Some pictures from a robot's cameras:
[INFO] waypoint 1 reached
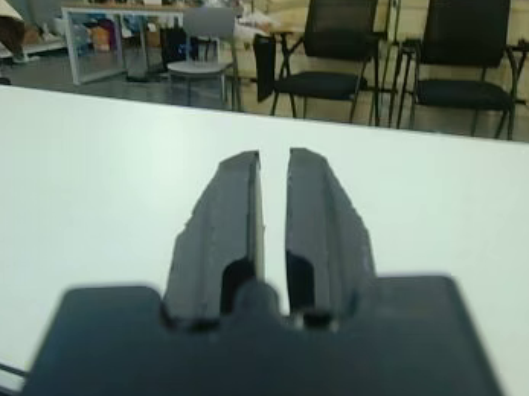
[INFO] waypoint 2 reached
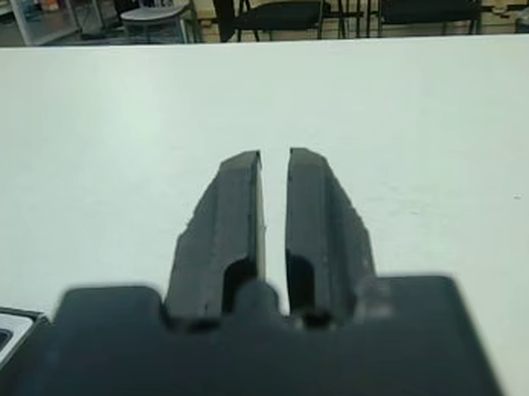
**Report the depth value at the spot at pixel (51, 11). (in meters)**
Depth: 4.43 meters.

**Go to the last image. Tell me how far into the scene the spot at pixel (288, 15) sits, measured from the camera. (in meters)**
Roughly 2.22 meters from the viewpoint.

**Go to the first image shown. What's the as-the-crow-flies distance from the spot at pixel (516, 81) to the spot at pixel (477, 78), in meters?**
Approximately 0.28 meters.

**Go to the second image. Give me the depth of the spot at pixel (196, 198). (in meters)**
That's 0.31 meters.

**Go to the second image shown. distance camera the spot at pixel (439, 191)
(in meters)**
0.29 meters from the camera.

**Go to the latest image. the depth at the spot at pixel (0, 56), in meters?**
It's about 0.69 meters away.

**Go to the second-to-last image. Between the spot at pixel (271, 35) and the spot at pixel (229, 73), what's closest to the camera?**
The spot at pixel (271, 35), it seems.

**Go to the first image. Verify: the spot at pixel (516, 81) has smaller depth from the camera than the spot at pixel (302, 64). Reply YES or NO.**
YES

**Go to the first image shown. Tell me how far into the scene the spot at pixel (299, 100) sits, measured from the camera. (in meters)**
It's about 2.63 meters away.

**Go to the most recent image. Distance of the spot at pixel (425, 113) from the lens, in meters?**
The depth is 0.39 meters.

